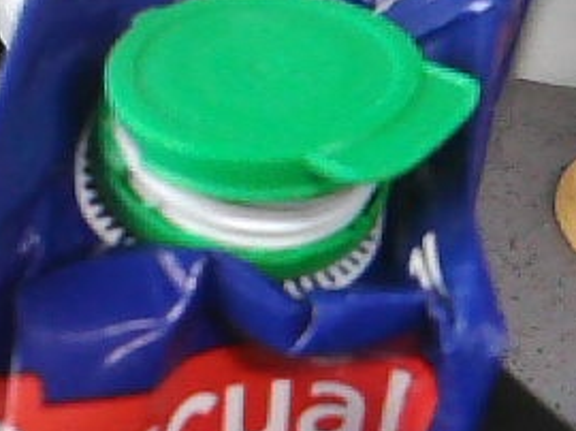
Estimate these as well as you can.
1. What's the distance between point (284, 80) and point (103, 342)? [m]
Estimated: 0.025 m.
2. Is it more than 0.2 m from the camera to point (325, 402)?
no
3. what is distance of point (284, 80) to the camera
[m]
That's 0.083 m.
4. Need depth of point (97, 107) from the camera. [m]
Looks like 0.088 m.
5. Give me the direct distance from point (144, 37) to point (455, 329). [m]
0.034 m or so.
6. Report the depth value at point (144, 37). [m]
0.085 m or so.
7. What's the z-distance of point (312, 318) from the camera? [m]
About 0.081 m from the camera.
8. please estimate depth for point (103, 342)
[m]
Approximately 0.076 m.
